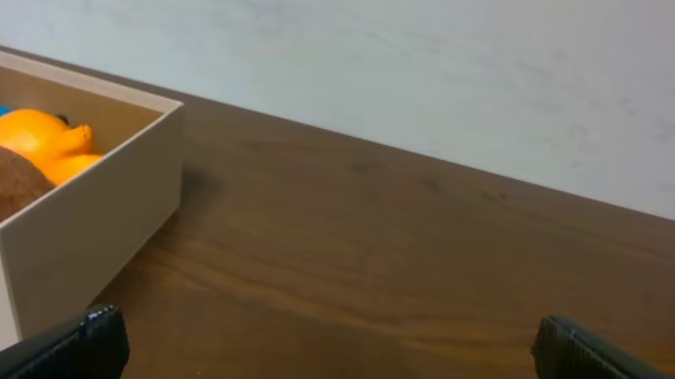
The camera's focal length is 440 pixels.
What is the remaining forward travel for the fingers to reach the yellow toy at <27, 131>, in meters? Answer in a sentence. Along the gripper's pointing direction, the yellow toy at <27, 131> lies ahead of the fingertips by 0.229 m.
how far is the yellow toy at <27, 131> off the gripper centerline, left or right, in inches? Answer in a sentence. Lining my fingers up with the yellow toy at <27, 131> takes a sideways move of 8.6 in left.
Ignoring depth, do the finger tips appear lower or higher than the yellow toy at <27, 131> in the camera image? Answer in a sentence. In the camera image, the finger tips appear lower than the yellow toy at <27, 131>.
